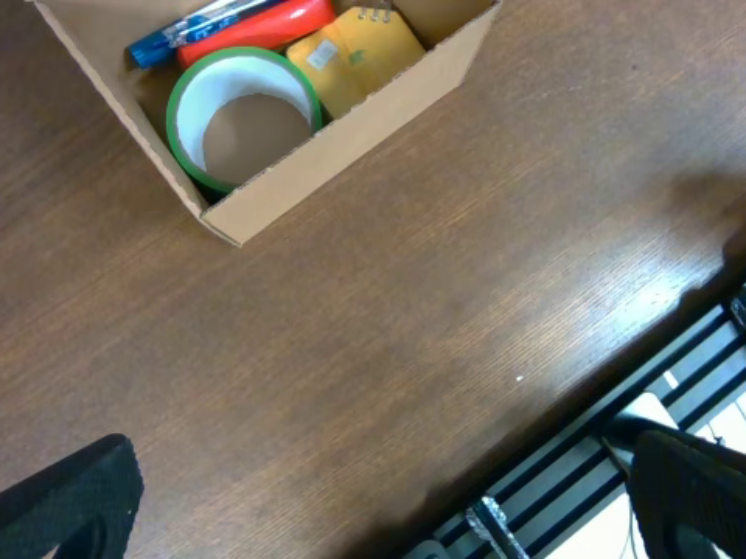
Only counting the approach direction, the blue pen is forward of the fingertip plane by twenty-seven centimetres.
The fingertips would draw even with the green tape roll after a forward move of twenty-seven centimetres.
Looking through the wrist camera, the vertical separation between the gripper's forward line and the green tape roll is five centimetres up.
In the left-right direction, the blue pen is displaced from the claw by fifteen centimetres to the left.
To be aimed dead at the blue pen, I should move in my camera view up.
The left-right offset of the green tape roll with respect to the end effector is ten centimetres to the left.
